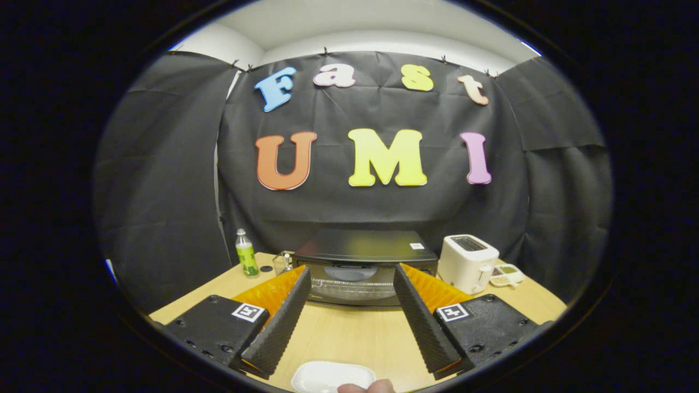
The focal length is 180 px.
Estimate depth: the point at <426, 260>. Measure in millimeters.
331 millimeters.
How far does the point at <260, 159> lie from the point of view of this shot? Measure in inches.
29.6 inches.
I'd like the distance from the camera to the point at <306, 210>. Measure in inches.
29.2 inches.
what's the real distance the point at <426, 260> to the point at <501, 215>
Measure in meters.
0.740 meters.
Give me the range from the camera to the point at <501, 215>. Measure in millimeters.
709 millimeters.
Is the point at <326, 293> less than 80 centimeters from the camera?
Yes.
